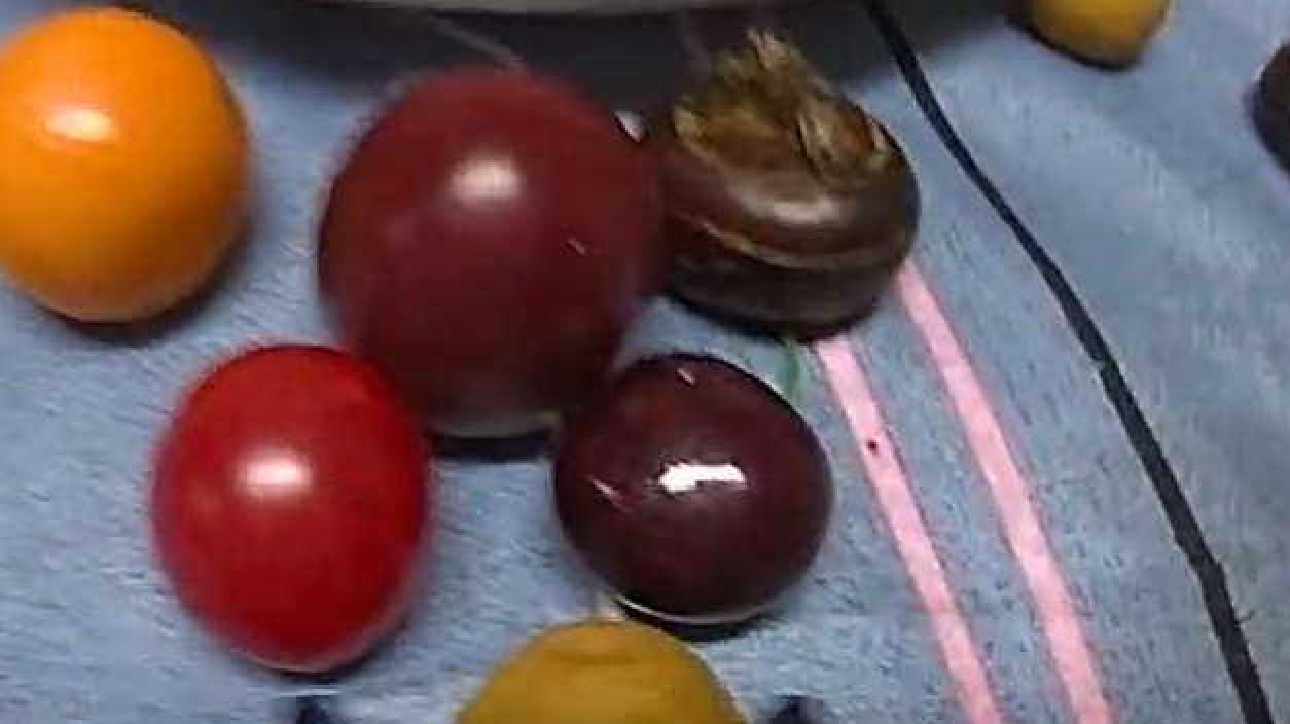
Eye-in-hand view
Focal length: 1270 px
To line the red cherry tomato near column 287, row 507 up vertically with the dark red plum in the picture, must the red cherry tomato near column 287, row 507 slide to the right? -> Yes
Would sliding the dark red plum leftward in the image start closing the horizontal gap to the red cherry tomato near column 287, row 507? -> Yes
